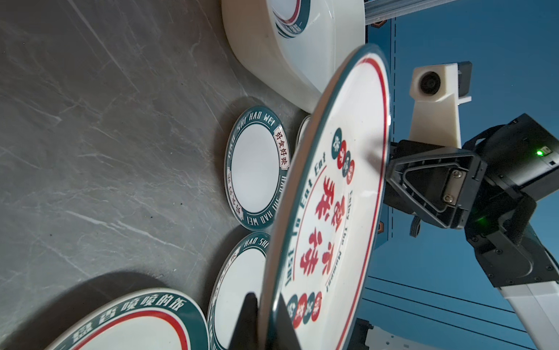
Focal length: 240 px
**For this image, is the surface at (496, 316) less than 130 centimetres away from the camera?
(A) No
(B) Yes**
(B) Yes

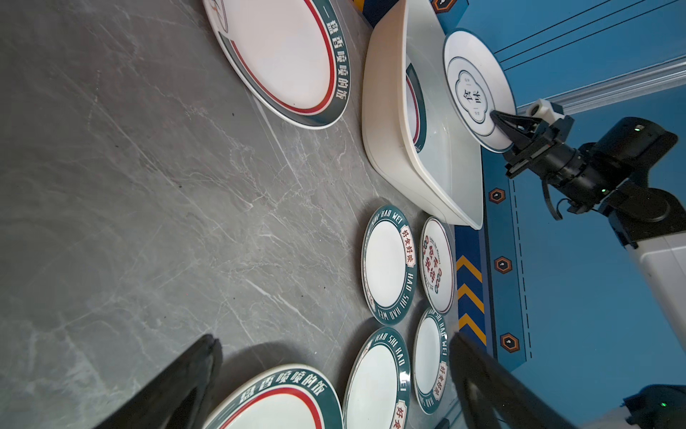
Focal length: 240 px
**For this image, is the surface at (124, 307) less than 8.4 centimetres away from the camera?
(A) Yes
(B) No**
(B) No

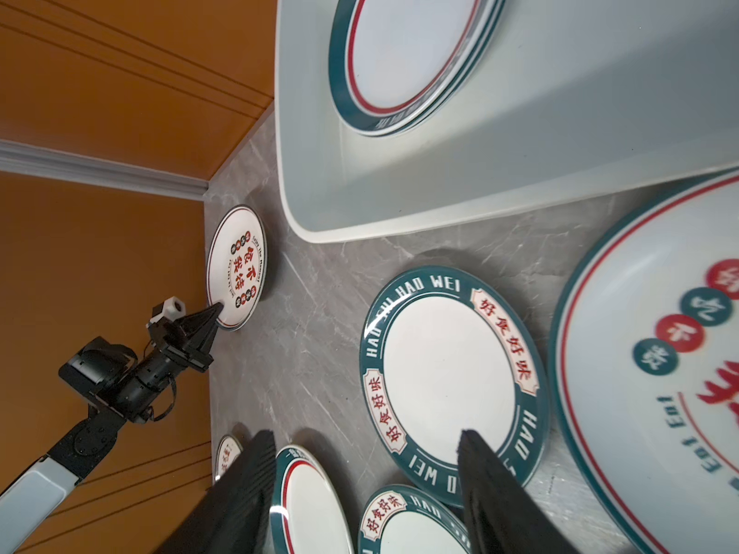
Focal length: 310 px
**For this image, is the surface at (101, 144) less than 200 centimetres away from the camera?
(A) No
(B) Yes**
(B) Yes

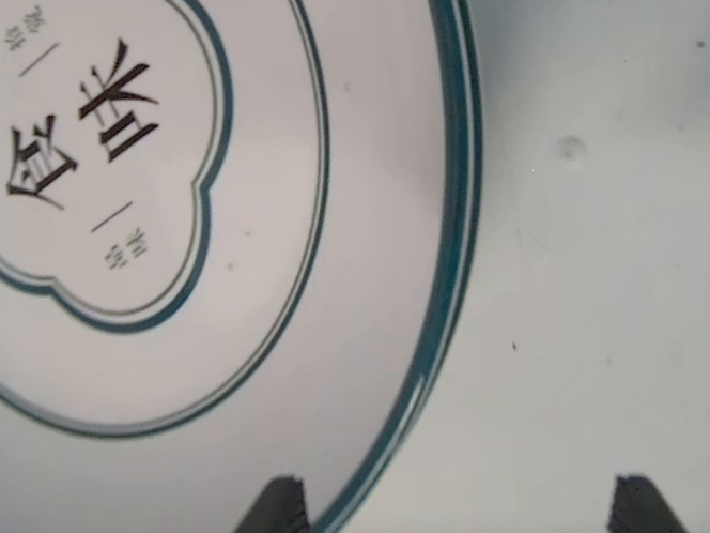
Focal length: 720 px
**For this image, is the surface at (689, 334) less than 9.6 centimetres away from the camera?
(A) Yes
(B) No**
(B) No

